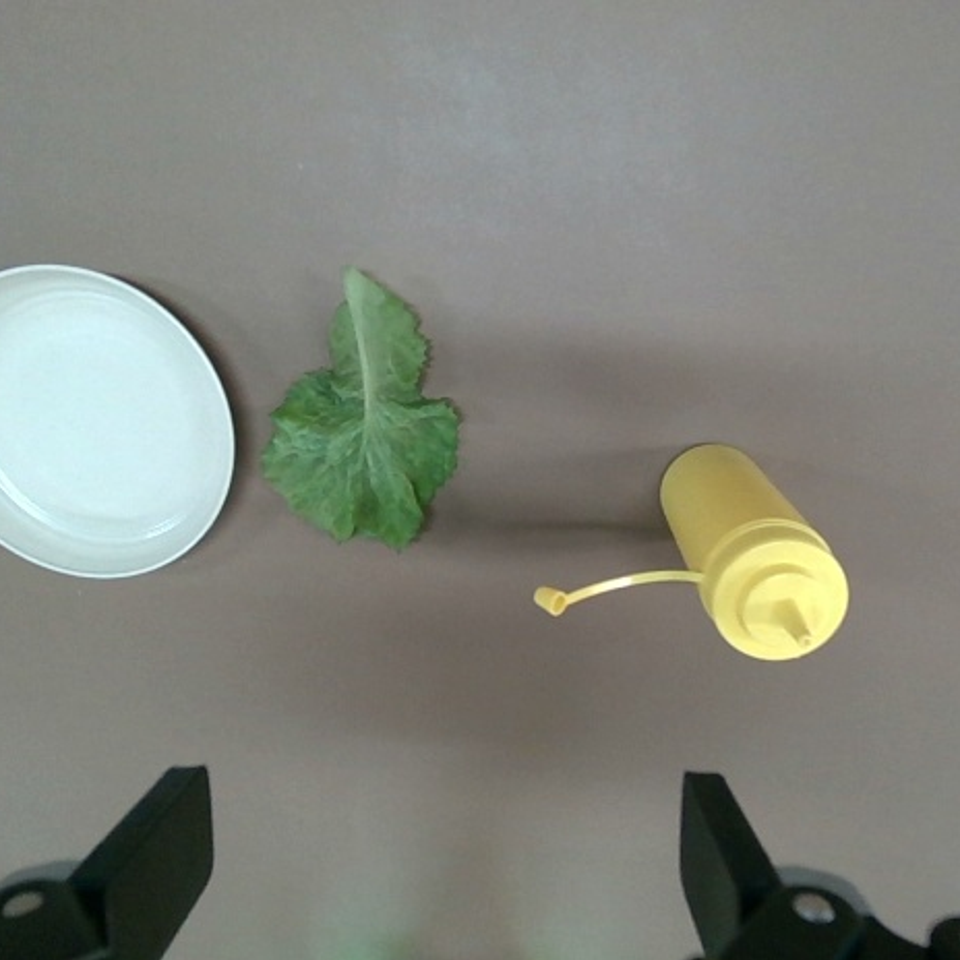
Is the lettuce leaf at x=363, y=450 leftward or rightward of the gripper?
Pretty sure it's left.
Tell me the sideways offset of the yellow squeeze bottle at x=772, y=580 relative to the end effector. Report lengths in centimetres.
Just about 12.9 centimetres right.
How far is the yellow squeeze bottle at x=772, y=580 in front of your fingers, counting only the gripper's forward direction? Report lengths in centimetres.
18.9 centimetres from the fingertips.
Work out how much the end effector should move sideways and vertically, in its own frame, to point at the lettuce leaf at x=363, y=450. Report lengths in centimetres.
Go 7.6 centimetres left and 5.1 centimetres up.
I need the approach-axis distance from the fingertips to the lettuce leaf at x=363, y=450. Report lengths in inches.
Approx. 13.5 inches.
